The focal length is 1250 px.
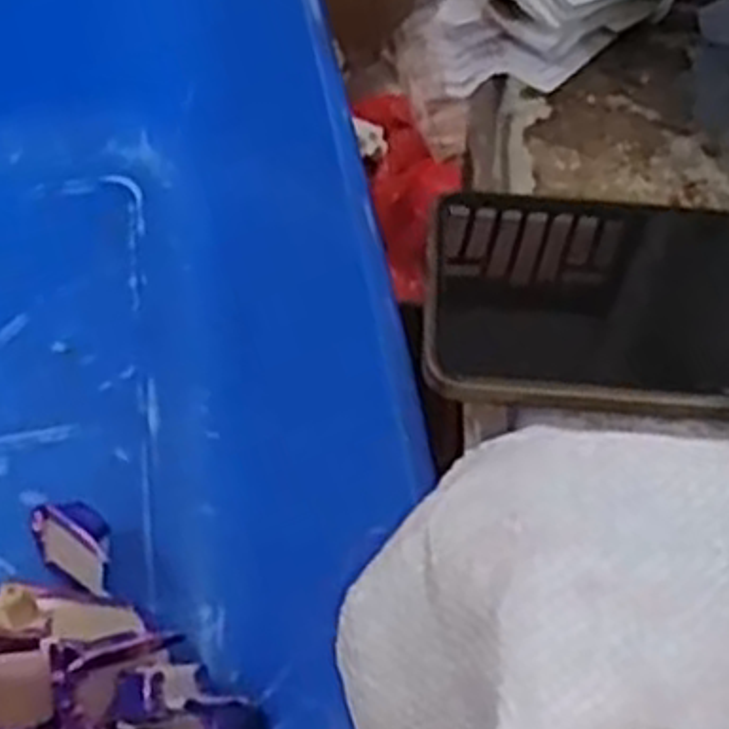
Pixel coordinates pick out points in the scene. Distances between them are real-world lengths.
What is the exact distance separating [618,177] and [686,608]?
0.161 m

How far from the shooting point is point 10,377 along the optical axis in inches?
26.65

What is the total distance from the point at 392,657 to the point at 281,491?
0.287m

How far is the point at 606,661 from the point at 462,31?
9.61 inches

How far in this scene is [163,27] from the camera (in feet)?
2.400

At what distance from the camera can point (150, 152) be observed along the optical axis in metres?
0.759

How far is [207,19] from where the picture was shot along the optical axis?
72.7cm

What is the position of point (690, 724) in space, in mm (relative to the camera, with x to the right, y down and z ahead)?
(77, 84, 301)

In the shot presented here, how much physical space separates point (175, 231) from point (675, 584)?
486 millimetres

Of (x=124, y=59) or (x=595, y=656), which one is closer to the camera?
(x=595, y=656)

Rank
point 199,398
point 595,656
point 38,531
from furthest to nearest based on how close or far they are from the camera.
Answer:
point 199,398, point 38,531, point 595,656

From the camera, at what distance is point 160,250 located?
741 millimetres

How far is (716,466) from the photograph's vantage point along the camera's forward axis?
0.344 m

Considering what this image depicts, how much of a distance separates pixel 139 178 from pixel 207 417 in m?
0.185

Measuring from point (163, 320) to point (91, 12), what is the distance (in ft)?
0.639

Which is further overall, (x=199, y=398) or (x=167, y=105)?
(x=167, y=105)

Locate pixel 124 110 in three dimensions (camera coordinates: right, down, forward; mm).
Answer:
(-146, -154, 756)

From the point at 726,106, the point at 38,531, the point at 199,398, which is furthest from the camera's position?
the point at 199,398

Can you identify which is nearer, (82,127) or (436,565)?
(436,565)

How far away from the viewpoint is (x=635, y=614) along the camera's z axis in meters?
0.318

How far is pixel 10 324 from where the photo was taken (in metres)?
0.698

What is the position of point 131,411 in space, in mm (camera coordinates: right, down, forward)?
(-122, 24, 664)

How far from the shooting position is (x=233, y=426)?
65.3cm
